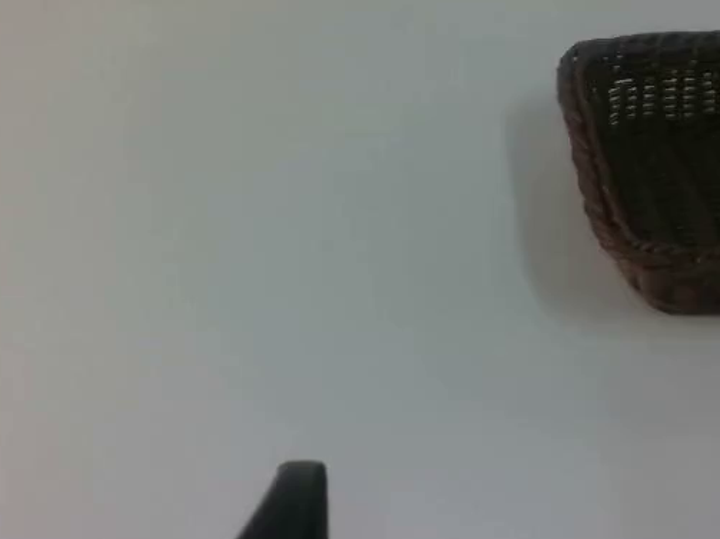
### Straight-line distance, the surface at x=249, y=456 to the surface at x=133, y=451 (centimeters)? Number only.
5.9

### The surface at x=327, y=392 and the surface at x=15, y=385: distance (centimeters)? Number only.
16.9

### Please report the distance between the lens and the surface at x=327, y=392. Measure in centimeters. Number only.
46.4

### Give the depth of the surface at x=15, y=385 relative to the camera. Measure in centimeters. Number only.
47.3

### depth from camera for the surface at x=133, y=451
Measure in centimeters. Number only.
44.5

### Tell me the distance between the surface at x=606, y=226 and the surface at x=712, y=452. Measure in centimeters. Number only.
12.2

### Is the gap between the camera and the surface at x=606, y=226 smaller than 20 centimetres?
No.

